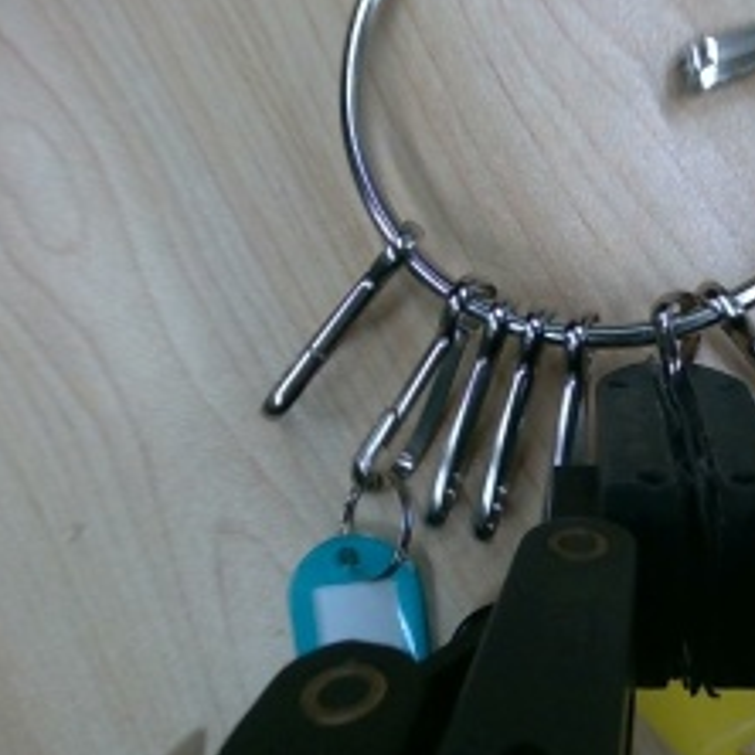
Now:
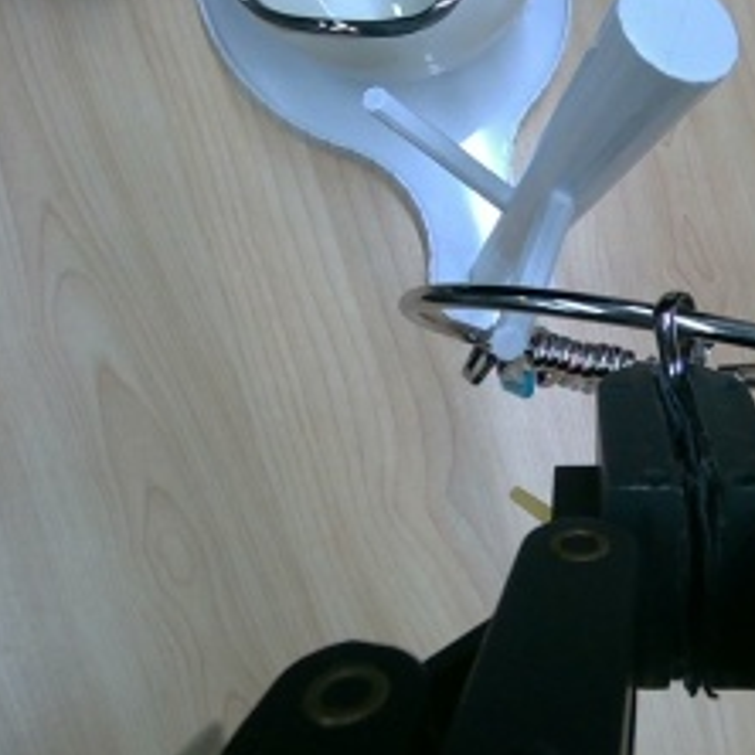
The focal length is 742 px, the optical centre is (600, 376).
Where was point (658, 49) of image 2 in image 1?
moved
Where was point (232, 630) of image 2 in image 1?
[207, 363]
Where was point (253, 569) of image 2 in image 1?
[228, 198]
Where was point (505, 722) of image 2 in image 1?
on the gripper
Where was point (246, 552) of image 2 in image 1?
[204, 155]
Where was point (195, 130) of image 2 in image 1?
out of view
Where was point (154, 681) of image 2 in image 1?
[52, 502]
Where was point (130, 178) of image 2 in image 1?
out of view
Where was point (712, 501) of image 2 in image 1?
on the gripper
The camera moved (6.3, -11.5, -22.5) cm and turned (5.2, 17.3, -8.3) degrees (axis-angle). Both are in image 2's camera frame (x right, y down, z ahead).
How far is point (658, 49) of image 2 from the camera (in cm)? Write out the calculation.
In image 1: it moved, so can't triangulate
Depth by eye ≈ 10.6 cm
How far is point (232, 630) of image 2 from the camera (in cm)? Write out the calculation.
In image 1: (207, 363)
Lens distortion: small
Without the rotation = (207, 363) rotated by (-5.2, -17.3, 8.3) degrees = (-143, 346)
Shift in x = -143 - 232 = -375 px
Pixels from centre = -143 - 600 = -743 px
Depth = (focal length * move right - pixels from centre * move ahead) / shift = (742 * 6.3 - (-743) * (-22.5)) / (-375) = (4674.6 - 16717.5) / (-375) = -12042.9 / (-375) = 32.1 cm
